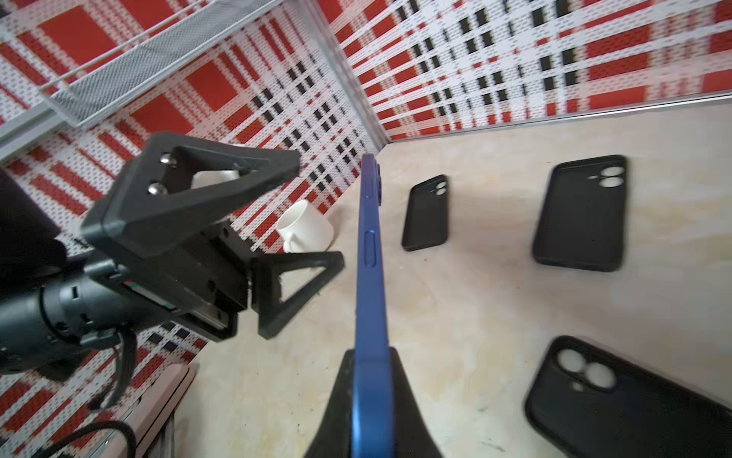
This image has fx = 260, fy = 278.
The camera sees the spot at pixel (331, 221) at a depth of 0.60 meters.
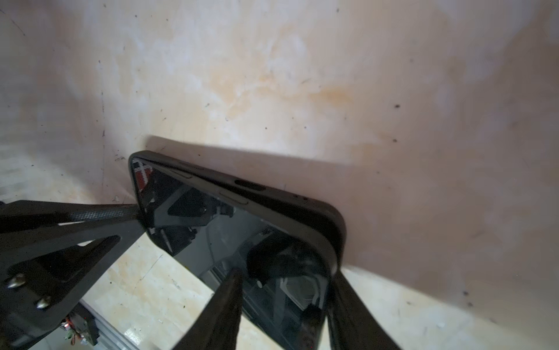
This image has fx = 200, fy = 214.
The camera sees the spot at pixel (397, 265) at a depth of 0.09 meters.
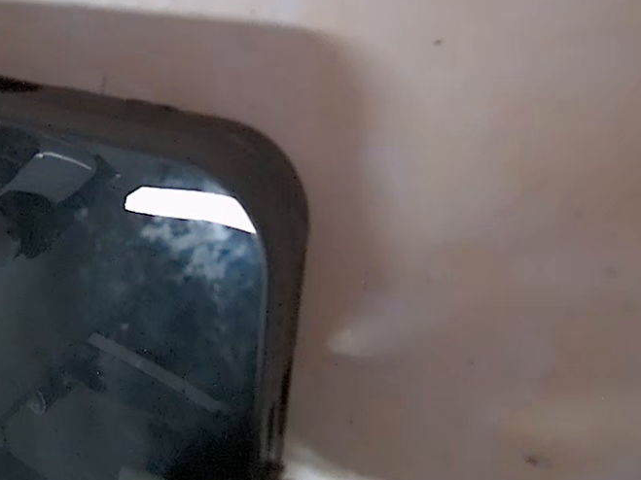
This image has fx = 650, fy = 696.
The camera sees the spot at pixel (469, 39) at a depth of 0.08 meters.
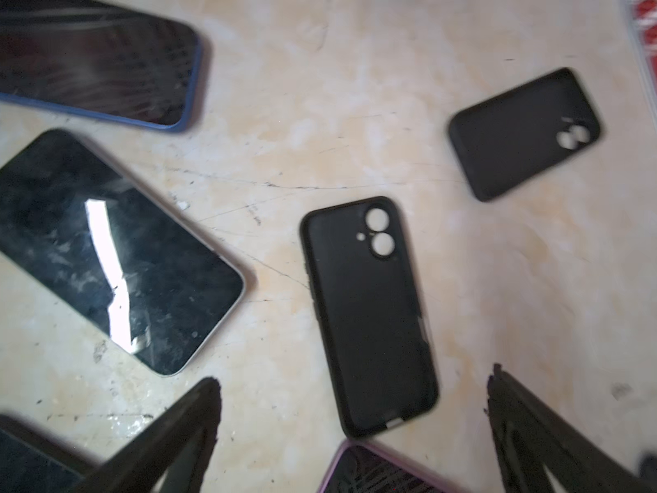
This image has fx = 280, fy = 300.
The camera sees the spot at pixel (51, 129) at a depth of 0.18 meters.
